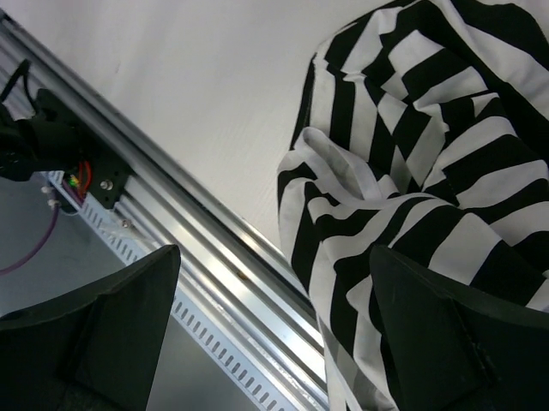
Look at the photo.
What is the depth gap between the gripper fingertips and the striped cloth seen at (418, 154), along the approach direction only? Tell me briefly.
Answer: Looks like 106 mm.
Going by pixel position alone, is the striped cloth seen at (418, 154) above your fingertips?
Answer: Yes.
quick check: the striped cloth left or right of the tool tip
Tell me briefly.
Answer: Right for the striped cloth.
